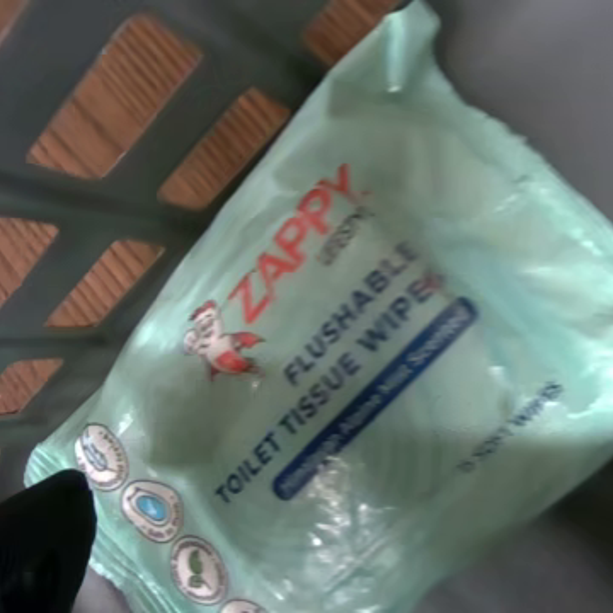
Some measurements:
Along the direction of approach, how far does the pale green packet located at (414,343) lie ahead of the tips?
Roughly 10 mm.
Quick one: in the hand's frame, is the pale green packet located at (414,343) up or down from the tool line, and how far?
Up by 26 mm.
